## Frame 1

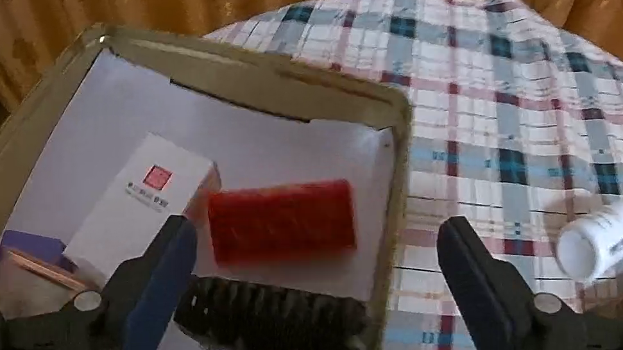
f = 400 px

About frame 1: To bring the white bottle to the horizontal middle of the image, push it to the left.
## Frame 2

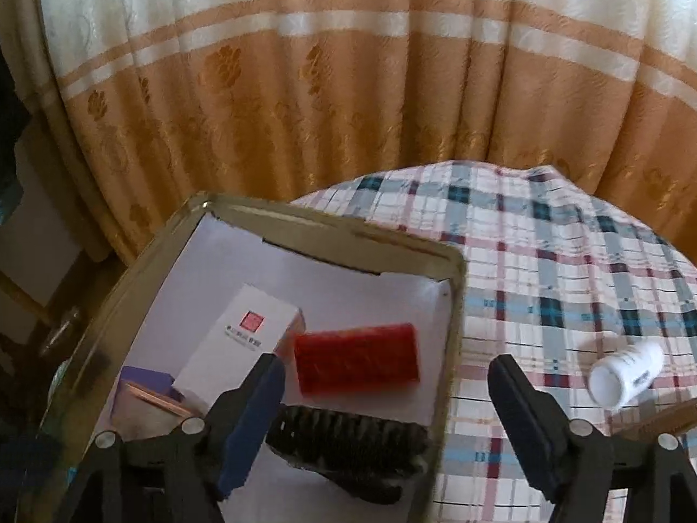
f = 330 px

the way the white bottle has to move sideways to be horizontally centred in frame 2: left.
